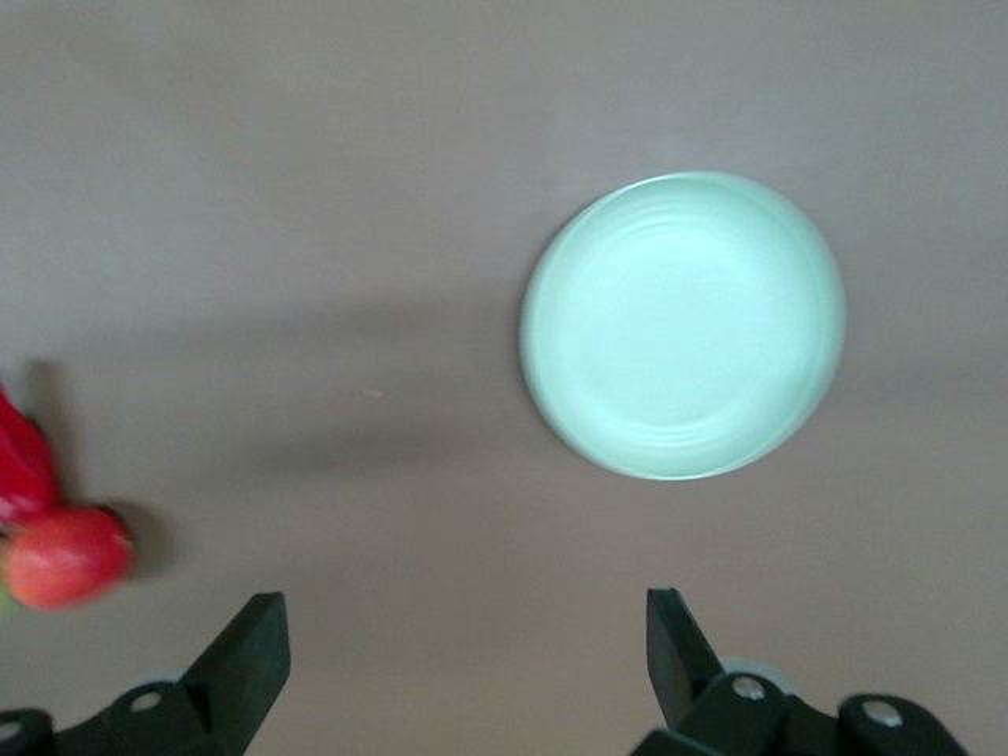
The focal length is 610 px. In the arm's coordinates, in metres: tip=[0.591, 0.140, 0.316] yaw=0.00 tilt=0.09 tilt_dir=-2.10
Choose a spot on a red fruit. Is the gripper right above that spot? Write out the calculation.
Red fruit: pixel (65, 559)
Where the gripper would land: (509, 376)
Error right in the picture ≈ -0.331 m
Error up in the picture ≈ -0.126 m
Picture right, in the arm's axes = (cos(yaw), sin(yaw)) = (cos(0.00), sin(0.00)) = (1.000, 0.000)
Picture up, in the arm's axes = (-sin(yaw), cos(yaw)) = (0.000, 1.000)
Move = error right × picture right + error up × picture up = -0.331 × (1.000, 0.000) + (-0.126) × (0.000, 1.000) = (-0.331, -0.126) m
Target = tip + move = (0.591, 0.140) + (-0.331, -0.126) = (0.260, 0.014) m
Length of the move = √((-0.331)² + (-0.126)²) = 0.354 m
Lined up (within 0.02 m)? 0.354 ≥ 0.02, so no
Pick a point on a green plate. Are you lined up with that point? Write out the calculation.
Green plate: pixel (684, 311)
Where the gripper would land: (509, 376)
Error right in the picture ≈ 0.133 m
Error up in the picture ≈ 0.051 m
Picture right, in the arm's axes = (cos(yaw), sin(yaw)) = (cos(0.00), sin(0.00)) = (1.000, 0.000)
Picture up, in the arm's axes = (-sin(yaw), cos(yaw)) = (0.000, 1.000)
Move = error right × picture right + error up × picture up = 0.133 × (1.000, 0.000) + 0.051 × (0.000, 1.000) = (0.133, 0.051) m
Target = tip + move = (0.591, 0.140) + (0.133, 0.051) = (0.724, 0.191) m
Length of the move = √(0.133² + 0.051²) = 0.142 m
Lined up (within 0.02 m)? 0.142 ≥ 0.02, so no
